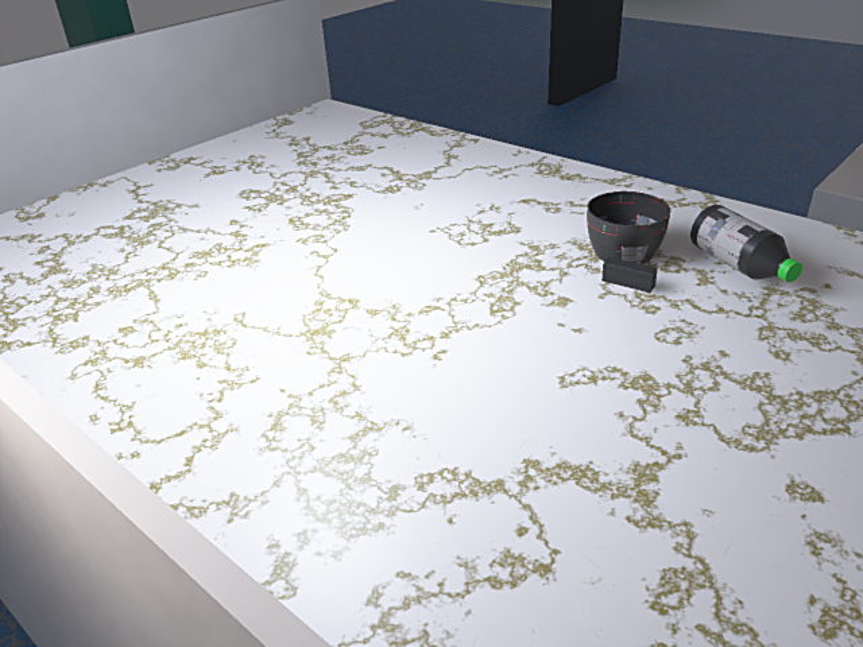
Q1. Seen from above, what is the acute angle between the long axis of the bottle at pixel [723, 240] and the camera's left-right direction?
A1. Around 65°

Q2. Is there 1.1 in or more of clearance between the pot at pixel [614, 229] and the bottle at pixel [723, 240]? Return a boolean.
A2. True

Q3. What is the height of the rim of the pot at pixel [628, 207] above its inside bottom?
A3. Around 2.7 in

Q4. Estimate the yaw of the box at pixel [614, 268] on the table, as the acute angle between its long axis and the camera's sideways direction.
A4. Around 32°

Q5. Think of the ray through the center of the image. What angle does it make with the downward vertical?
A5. Around 56°

